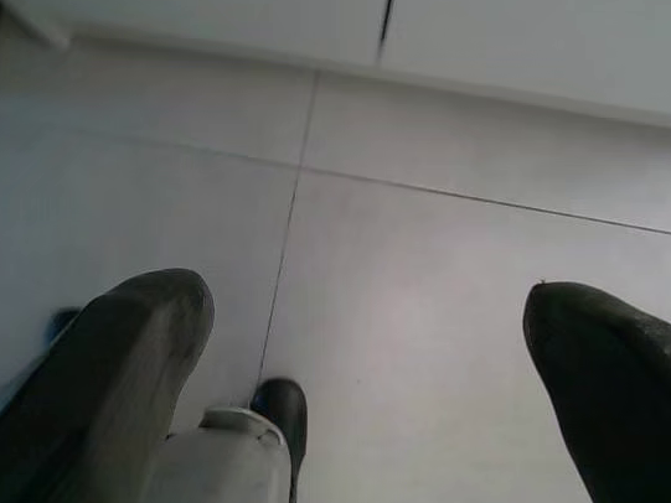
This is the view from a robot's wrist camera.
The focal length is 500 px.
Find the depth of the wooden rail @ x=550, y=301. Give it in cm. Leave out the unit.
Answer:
wooden rail not visible
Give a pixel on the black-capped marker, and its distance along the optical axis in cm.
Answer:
not in frame
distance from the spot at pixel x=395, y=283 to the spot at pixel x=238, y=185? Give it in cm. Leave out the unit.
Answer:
23.9
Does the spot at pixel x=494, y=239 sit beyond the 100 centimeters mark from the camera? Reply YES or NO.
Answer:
NO
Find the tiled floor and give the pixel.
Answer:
x=452, y=320
